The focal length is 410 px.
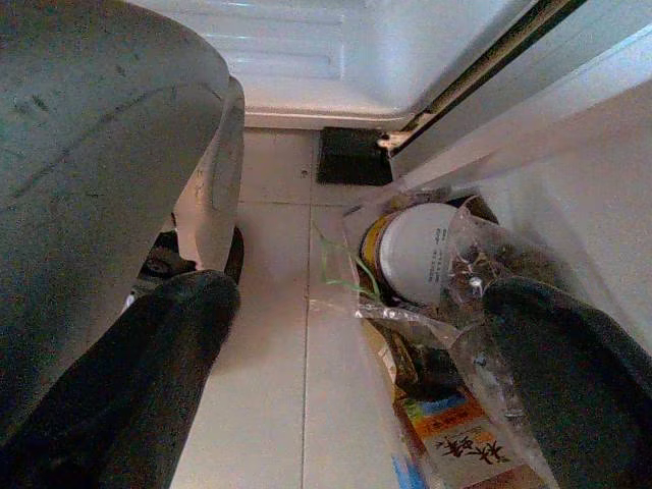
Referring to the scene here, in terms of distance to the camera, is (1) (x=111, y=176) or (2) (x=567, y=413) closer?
(2) (x=567, y=413)

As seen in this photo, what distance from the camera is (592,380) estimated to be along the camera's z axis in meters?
0.068

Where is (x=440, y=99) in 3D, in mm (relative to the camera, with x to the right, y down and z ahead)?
(95, -117, 334)

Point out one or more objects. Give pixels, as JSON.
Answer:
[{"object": "printed packet", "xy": [454, 437]}, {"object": "white-lidded jar", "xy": [424, 250]}, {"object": "plastic bag", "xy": [478, 276]}]

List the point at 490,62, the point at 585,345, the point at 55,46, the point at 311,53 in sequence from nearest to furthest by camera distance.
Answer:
the point at 585,345
the point at 55,46
the point at 490,62
the point at 311,53

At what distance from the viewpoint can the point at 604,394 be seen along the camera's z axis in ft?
0.215

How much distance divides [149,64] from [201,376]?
0.287 feet

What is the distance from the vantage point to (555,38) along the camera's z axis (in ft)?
0.590

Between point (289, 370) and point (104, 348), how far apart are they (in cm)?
53.6

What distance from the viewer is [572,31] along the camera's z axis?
166mm

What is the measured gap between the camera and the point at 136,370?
2.42 inches

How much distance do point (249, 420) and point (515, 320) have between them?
20.88 inches

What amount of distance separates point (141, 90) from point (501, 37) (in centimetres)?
20.6

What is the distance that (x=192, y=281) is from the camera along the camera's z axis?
3.35 inches

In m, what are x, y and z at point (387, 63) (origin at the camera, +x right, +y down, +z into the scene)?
(0.061, -0.171, 0.391)

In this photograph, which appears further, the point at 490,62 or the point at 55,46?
the point at 490,62

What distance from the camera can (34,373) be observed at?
74mm

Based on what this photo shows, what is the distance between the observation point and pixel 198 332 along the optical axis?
81 mm
